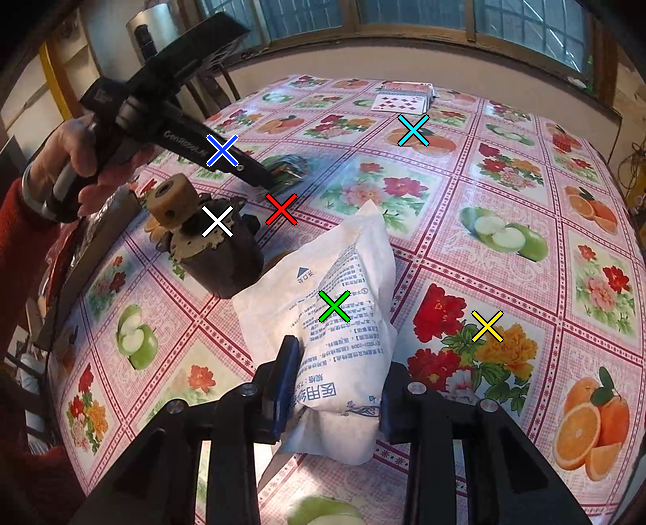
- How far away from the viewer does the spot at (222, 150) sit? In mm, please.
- 137 mm
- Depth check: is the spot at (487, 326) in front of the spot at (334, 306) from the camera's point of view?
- No
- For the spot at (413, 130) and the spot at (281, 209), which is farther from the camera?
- The spot at (413, 130)
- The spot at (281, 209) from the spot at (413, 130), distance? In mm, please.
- 216 mm
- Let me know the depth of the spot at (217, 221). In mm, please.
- 148 mm
